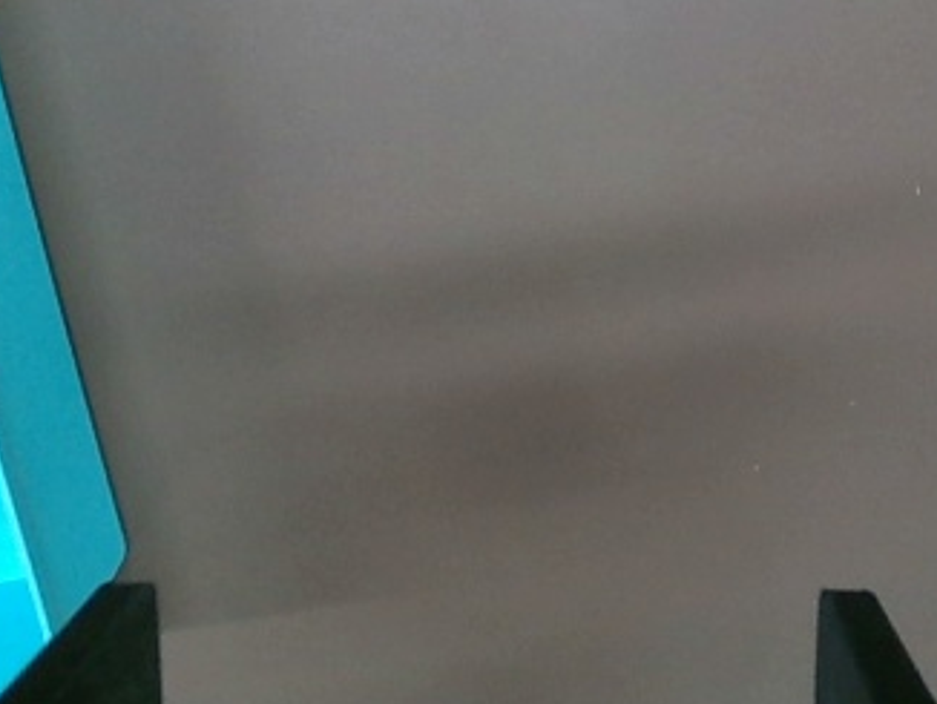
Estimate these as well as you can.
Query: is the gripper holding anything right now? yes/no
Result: No, there's nothing between the two fingers.
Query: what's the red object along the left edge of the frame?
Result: It's turquoise blue rather than red, and looks like part of a tray or bin with a rounded corner.
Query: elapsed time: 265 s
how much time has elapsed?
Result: 265 s
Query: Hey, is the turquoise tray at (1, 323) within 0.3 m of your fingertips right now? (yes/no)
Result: No
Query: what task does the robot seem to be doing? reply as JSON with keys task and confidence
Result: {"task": "unclear, gripper is over a mostly bare grey-brown surface", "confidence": "low"}
